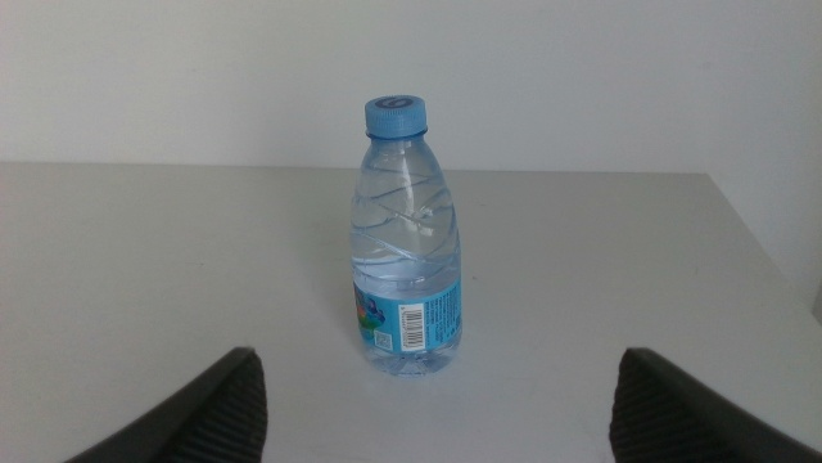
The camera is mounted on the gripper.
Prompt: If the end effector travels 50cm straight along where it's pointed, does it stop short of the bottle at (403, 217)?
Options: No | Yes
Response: No

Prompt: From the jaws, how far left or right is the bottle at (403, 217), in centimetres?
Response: Left by 1.0cm.

